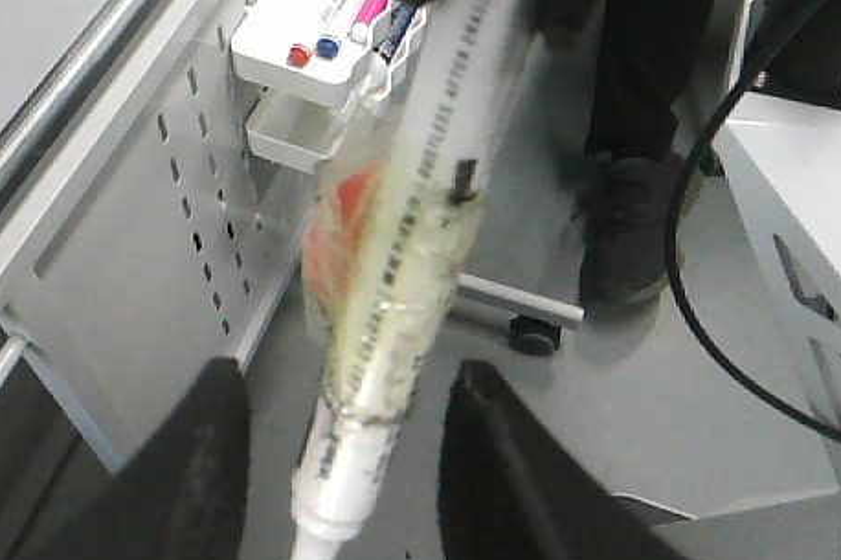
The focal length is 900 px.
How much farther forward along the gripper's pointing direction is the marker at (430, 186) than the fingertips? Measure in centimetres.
2.1cm
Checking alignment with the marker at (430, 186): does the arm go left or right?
right
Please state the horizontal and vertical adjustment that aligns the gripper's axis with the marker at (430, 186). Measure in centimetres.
right by 1.2cm, up by 2.5cm
